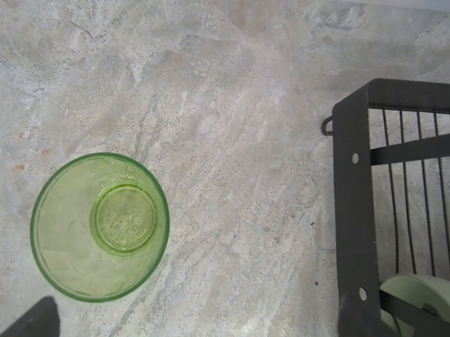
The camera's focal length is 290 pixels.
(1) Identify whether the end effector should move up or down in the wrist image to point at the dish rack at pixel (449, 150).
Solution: up
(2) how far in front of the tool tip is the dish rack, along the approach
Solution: approximately 7.5 cm
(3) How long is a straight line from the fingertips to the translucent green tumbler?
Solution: approximately 18.8 cm
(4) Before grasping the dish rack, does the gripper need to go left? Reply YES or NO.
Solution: NO
